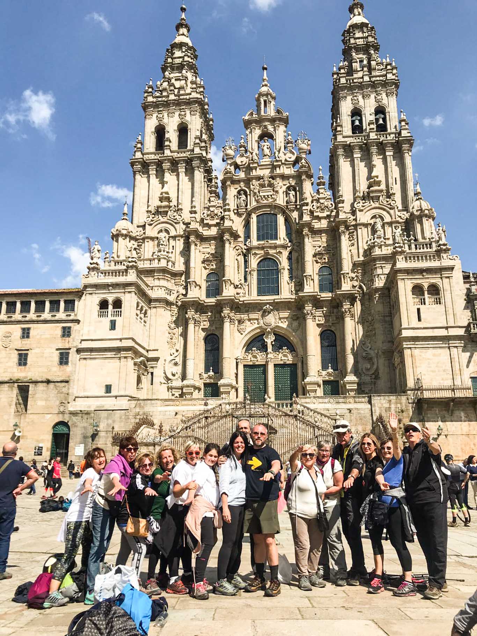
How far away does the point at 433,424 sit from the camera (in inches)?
1122

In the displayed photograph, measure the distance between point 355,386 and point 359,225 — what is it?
12.8 m

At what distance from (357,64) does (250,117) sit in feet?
35.8

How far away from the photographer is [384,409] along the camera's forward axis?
95.0ft

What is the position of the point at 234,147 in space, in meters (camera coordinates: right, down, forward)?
(-0.39, -15.13, 44.41)

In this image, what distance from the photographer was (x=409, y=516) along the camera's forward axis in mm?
7184

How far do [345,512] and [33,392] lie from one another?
96.2ft

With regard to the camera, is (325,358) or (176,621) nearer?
(176,621)

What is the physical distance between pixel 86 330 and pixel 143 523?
93.1 feet

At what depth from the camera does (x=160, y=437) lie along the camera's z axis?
89.5 feet

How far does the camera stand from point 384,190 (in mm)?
39562

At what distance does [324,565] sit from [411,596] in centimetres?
153

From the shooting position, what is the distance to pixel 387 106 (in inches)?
1668

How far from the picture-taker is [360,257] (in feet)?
125

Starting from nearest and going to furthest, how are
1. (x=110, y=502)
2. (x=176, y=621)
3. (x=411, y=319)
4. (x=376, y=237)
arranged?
(x=176, y=621) → (x=110, y=502) → (x=411, y=319) → (x=376, y=237)

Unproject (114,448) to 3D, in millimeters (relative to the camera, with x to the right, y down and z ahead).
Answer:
(-7422, 7809, 29984)

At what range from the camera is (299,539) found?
24.5 feet

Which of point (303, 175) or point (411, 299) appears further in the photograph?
point (303, 175)

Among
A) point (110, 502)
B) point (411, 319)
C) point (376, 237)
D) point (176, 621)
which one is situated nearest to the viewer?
point (176, 621)

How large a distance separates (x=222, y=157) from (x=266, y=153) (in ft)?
13.0

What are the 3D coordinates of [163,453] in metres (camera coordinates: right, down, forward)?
(-1.17, 2.10, 7.75)

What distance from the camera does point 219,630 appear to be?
540 centimetres
